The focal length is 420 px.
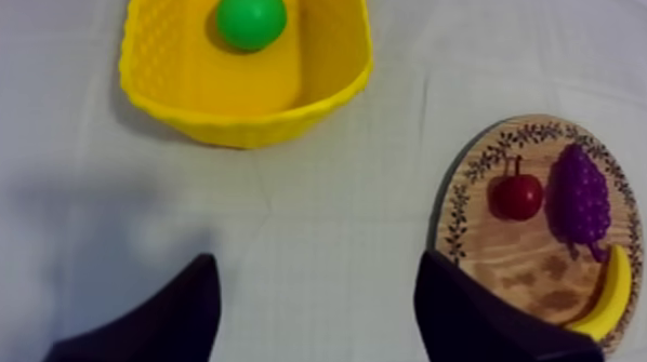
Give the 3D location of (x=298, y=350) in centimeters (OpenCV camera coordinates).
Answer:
(-2.4, 16.1, 37.4)

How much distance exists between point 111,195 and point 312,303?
0.218 m

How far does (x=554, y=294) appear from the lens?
0.415 meters

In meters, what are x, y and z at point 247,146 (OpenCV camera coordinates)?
(-0.068, -0.031, 0.370)

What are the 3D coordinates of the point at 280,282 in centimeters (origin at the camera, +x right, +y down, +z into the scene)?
(-4.0, 9.6, 38.6)

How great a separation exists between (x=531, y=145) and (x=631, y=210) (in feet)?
0.620

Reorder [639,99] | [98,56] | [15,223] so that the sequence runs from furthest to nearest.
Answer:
[639,99] → [98,56] → [15,223]

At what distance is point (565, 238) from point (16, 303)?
0.602 m

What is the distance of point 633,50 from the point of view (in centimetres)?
51.6

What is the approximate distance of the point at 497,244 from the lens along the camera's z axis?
417 mm

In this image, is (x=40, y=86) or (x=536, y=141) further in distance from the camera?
(x=536, y=141)

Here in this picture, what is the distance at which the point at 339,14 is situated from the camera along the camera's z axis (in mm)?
347

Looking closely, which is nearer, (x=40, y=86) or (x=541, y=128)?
(x=40, y=86)

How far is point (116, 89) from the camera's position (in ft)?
1.257

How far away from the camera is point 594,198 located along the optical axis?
388 mm

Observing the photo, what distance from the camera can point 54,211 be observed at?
34.9 cm

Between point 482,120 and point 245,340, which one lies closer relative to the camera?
point 245,340

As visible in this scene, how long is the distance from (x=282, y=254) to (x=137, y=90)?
0.661 ft

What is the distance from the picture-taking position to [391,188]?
16.50 inches

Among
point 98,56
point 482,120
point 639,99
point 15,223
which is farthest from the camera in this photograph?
point 639,99

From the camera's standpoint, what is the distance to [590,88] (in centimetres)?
47.8

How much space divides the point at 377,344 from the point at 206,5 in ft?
1.263

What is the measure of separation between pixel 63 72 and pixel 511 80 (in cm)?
50.9
